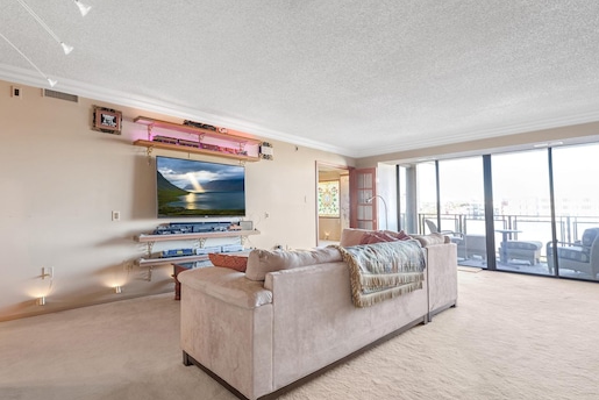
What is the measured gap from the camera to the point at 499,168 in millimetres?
5765

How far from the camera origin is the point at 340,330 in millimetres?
1953

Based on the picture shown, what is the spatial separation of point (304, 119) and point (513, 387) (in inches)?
155

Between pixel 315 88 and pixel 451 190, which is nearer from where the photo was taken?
pixel 315 88

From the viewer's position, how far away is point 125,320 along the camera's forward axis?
275 centimetres

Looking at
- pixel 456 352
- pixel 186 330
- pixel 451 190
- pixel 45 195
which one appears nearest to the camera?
pixel 186 330

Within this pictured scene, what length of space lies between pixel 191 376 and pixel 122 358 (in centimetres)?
62

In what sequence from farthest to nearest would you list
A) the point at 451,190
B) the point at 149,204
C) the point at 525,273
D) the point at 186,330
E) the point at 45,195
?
the point at 451,190 > the point at 525,273 > the point at 149,204 > the point at 45,195 > the point at 186,330

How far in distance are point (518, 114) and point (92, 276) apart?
20.4 feet

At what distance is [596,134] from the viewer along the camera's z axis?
4.56m

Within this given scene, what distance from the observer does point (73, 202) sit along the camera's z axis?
10.3 feet

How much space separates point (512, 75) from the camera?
329cm

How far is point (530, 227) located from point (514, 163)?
1.19 metres

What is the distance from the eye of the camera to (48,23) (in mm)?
2200

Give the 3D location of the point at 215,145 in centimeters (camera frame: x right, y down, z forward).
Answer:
(-127, -80, 431)

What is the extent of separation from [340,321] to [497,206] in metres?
5.18

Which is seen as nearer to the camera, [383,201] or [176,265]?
[176,265]

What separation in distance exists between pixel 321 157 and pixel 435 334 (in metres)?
4.33

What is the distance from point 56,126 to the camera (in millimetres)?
3081

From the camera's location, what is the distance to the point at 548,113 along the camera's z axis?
456 cm

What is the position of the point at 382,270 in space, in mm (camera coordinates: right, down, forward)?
(624, 549, 2251)

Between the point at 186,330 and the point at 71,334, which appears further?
the point at 71,334

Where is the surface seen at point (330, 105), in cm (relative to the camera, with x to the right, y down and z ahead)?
(41, -127, 407)
